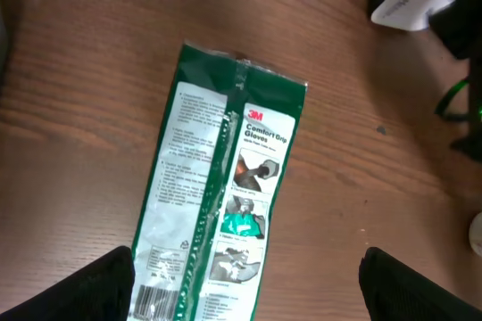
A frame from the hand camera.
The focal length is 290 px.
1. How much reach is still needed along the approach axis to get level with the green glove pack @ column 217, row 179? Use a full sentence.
The approach-axis offset between the TCP and the green glove pack @ column 217, row 179 is 7.0 in.
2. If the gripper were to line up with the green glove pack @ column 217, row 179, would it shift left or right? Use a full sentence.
For alignment with the green glove pack @ column 217, row 179, the direction of travel is left.
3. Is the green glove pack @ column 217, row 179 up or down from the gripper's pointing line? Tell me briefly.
The gripper should go down.
